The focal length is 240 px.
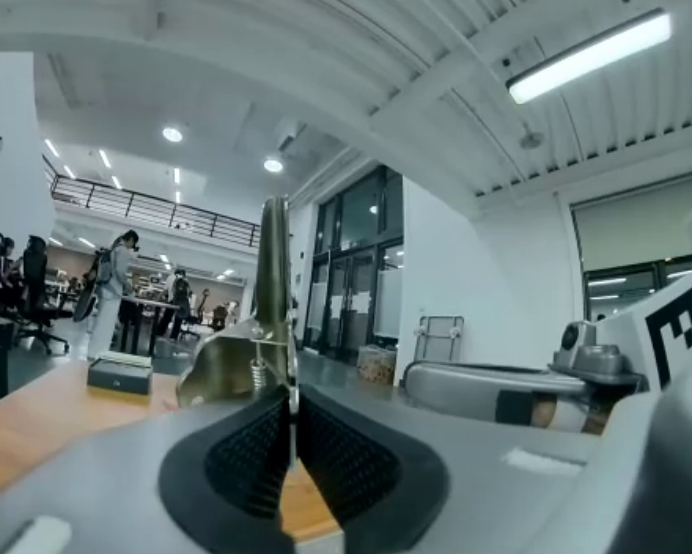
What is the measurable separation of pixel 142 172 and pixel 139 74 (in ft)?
11.215

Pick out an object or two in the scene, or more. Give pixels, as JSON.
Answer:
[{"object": "blade", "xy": [276, 285]}]

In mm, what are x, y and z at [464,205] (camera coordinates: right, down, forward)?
(1416, -818, 2695)

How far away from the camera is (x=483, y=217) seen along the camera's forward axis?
287.7 cm

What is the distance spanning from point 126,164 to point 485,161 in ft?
28.116

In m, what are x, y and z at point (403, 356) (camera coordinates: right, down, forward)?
(0.848, 1.138, 3.404)

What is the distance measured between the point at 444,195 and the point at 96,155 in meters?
9.044

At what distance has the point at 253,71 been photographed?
3.785ft

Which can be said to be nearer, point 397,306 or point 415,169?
point 415,169

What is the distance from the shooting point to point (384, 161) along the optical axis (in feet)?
6.676

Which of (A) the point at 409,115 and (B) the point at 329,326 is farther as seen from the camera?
(B) the point at 329,326

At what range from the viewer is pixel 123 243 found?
71.28 inches

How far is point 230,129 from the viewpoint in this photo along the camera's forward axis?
4757 millimetres

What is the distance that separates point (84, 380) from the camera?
0.511 meters

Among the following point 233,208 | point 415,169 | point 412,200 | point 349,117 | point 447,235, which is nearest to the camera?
point 349,117

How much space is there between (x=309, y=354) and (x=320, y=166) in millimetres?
4755

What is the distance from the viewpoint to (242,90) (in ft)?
4.123

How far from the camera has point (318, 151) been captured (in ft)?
18.269
